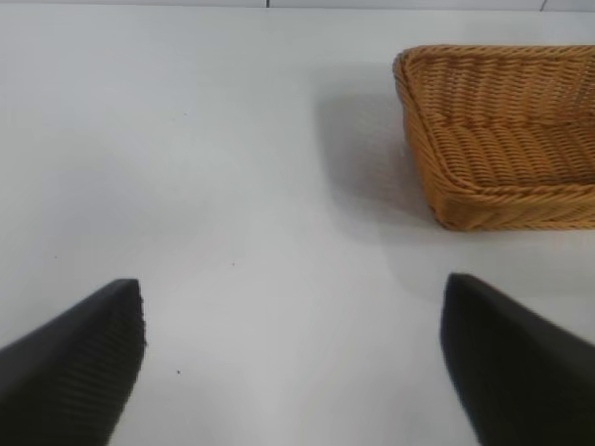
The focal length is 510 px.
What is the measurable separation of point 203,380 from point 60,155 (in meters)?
0.27

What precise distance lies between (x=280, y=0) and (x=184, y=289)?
17.90 inches

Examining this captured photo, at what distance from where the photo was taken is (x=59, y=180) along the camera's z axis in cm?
47.4

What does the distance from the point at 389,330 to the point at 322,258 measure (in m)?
0.08

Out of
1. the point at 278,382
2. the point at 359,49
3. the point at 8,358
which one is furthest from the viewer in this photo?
the point at 359,49

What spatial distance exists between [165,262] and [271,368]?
12.7 cm

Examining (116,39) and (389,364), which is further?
(116,39)

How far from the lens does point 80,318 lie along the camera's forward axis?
9.7 centimetres

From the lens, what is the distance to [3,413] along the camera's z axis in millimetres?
68

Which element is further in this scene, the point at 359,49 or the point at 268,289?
the point at 359,49

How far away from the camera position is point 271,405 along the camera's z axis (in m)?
0.37

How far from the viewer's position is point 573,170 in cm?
51.2

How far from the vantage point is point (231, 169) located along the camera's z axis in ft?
1.63

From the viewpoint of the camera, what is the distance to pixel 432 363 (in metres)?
0.40

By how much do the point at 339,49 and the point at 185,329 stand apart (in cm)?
40.6

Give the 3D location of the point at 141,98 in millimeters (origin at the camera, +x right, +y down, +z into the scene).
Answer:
(-171, -137, 551)

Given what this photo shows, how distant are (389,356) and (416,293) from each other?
0.205 ft

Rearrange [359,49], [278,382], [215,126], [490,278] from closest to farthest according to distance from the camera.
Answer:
[278,382] < [490,278] < [215,126] < [359,49]

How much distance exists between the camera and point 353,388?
38.1 centimetres

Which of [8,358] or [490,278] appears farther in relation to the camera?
[490,278]

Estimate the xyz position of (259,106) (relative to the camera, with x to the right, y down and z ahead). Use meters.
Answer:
(-0.042, -0.130, 0.558)

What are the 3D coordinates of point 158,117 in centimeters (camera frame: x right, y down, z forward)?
(-14.8, -11.2, 53.5)

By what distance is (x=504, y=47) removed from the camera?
1.652 feet
